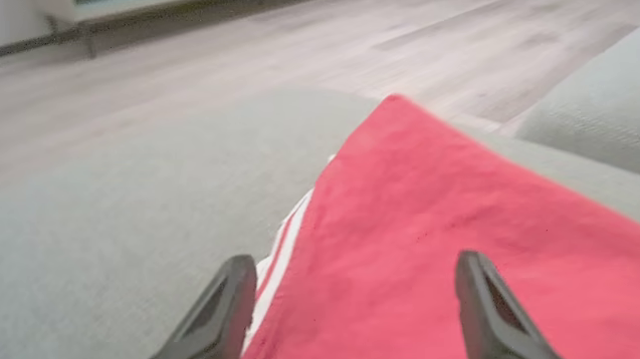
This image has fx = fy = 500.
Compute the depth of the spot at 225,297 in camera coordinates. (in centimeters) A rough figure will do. 10 centimeters.
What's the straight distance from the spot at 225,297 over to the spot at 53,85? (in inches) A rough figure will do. 75 inches.
